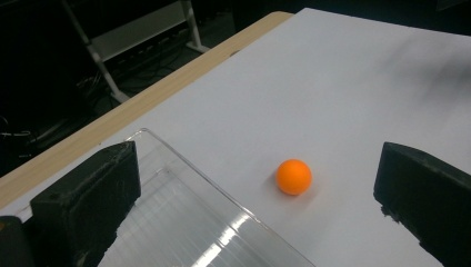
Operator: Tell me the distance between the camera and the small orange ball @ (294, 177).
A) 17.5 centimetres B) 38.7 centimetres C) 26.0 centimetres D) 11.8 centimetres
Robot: C
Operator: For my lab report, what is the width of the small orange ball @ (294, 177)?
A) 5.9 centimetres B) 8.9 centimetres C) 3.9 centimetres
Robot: C
